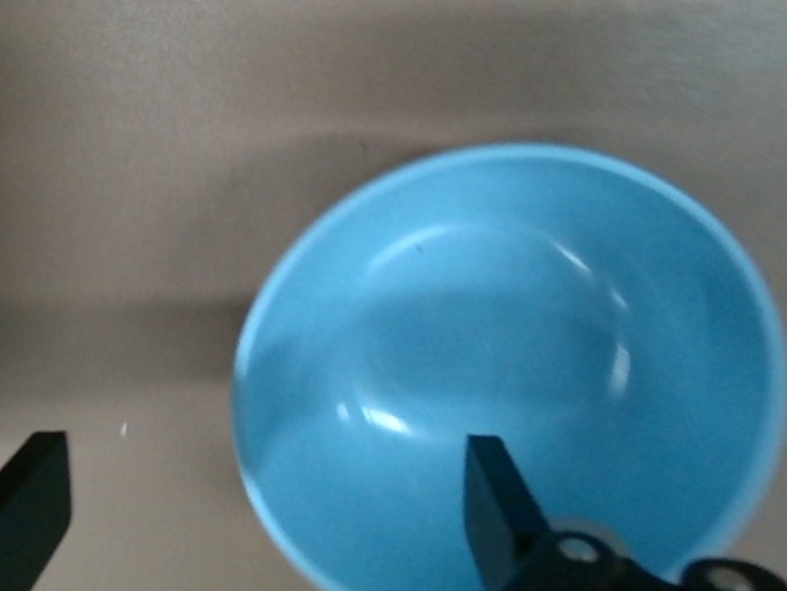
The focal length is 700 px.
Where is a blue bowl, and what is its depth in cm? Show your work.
Pixel: (539, 296)
Endpoints: (235, 441), (775, 314)
Size in the image = √((775 − 235)² + (441 − 314)²) = 555 px
Real size ≈ 15.0 cm
Depth = focal length × real size ÷ size in the image = 700 × 15.0 ÷ 555 = 18.9 cm
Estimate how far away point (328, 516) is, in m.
0.194
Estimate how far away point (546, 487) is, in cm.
21.0
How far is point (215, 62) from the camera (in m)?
0.202
